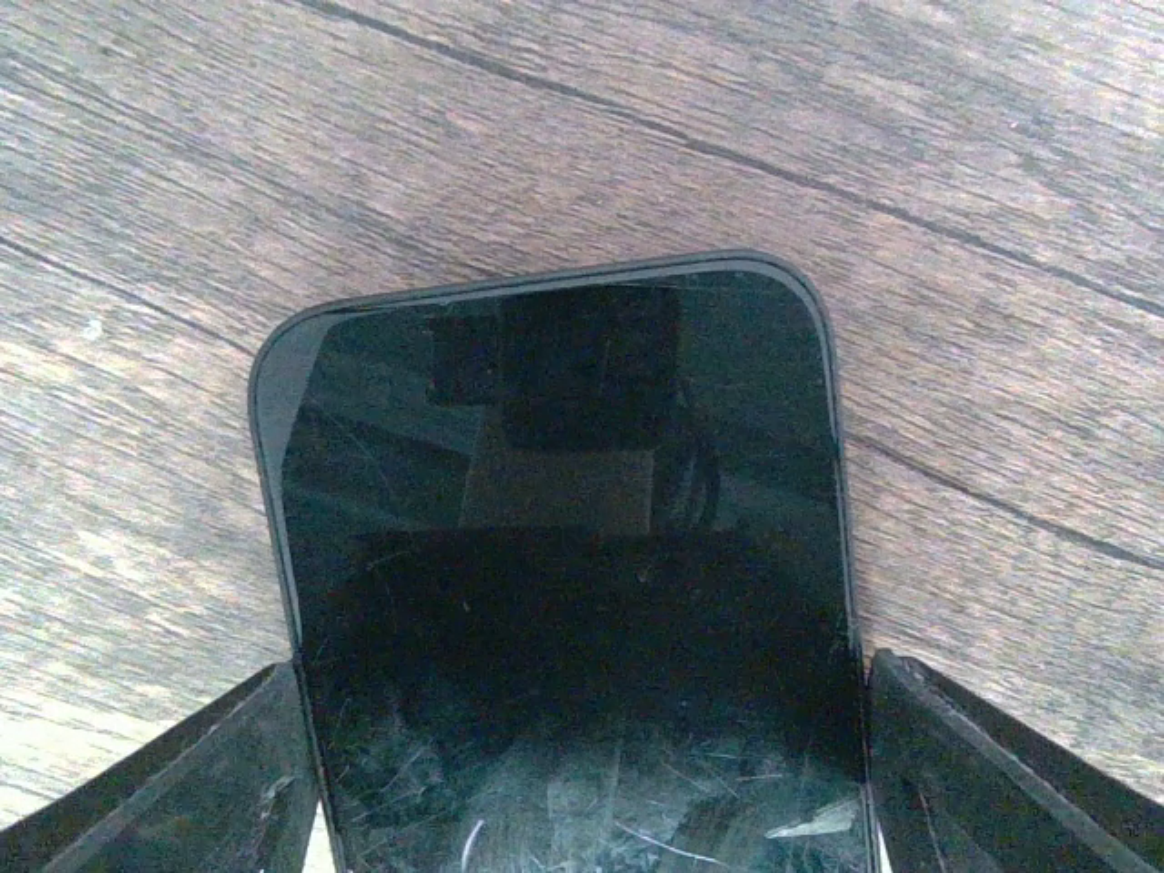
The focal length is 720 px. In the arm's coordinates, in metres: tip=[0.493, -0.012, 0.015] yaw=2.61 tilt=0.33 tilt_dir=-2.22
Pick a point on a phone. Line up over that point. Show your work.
Phone: at (555, 491)
Spot straight below the gripper: (593, 702)
Gap right in the picture ≈ -0.005 m
Gap up in the picture ≈ 0.028 m
Picture right, in the arm's axes = (cos(yaw), sin(yaw)) = (cos(2.61), sin(2.61)) = (-0.862, 0.507)
Picture up, in the arm's axes = (-sin(yaw), cos(yaw)) = (-0.507, -0.862)
Move = gap right × picture right + gap up × picture up = -0.005 × (-0.862, 0.507) + 0.028 × (-0.507, -0.862) = (-0.010, -0.027) m
New position = tip + move = (0.493, -0.012) + (-0.010, -0.027) = (0.483, -0.039) m
Distance to move = √((-0.010)² + (-0.027)²) = 0.029 m
Lined up before the move (within 0.02 m)? 0.029 ≥ 0.02, so no
